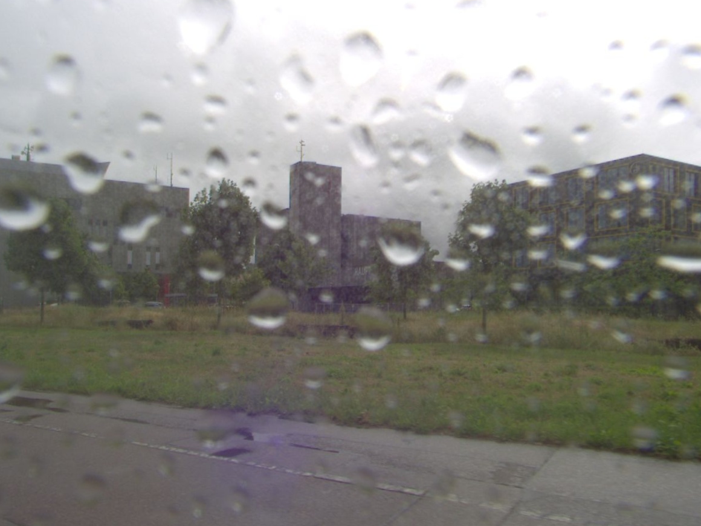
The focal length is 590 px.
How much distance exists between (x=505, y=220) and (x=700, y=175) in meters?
55.8

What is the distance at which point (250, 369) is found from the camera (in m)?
11.7

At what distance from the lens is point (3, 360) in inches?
461

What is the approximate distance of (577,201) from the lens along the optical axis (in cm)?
6677

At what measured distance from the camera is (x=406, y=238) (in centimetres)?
3790

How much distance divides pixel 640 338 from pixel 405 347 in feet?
26.9

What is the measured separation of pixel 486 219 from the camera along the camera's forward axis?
807 inches

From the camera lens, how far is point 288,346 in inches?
726

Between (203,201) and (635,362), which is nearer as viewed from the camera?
(635,362)

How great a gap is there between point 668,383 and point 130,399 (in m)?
9.14

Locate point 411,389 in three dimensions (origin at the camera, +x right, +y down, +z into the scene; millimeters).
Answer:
(952, 1907, 9343)

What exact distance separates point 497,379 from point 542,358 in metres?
5.69

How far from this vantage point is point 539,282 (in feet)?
232

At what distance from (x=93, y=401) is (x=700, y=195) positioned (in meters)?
70.9

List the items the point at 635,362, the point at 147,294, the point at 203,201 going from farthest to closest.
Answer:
1. the point at 147,294
2. the point at 203,201
3. the point at 635,362

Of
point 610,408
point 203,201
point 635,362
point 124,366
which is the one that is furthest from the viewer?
point 203,201

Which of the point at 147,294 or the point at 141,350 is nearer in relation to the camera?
the point at 141,350

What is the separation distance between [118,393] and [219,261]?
17465 millimetres

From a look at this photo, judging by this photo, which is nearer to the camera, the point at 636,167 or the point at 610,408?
the point at 610,408

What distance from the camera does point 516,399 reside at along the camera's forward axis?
8.61 meters

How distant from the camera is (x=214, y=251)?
2601cm

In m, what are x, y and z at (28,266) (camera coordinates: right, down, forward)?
(-17.19, 0.20, 30.74)

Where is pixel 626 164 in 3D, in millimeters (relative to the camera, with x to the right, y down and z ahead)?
(27689, -9459, 61914)
